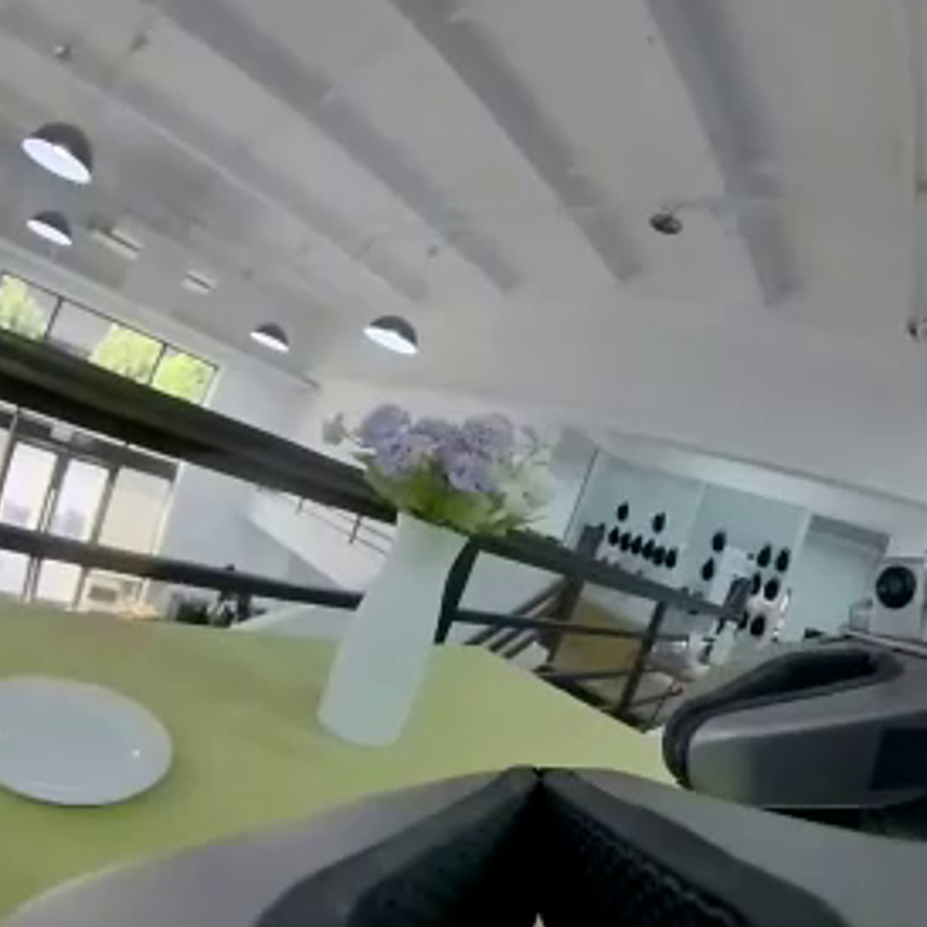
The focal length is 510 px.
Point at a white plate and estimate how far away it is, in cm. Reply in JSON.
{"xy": [83, 721], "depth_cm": 28.9}
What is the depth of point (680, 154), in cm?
290.2
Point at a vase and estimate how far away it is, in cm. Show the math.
Pixel: (378, 674)
Edges: (351, 619), (432, 646)
Size in the image = √((432 - 351)² + (646 - 619)²) = 85 px
Physical size ≈ 8.6 cm
Depth = focal length · physical size / size in the image = 510 · 8.6 / 85 = 51.6 cm
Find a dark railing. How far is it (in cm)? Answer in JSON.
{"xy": [69, 385], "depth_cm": 46.6}
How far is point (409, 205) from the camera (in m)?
4.127
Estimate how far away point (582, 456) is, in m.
6.223
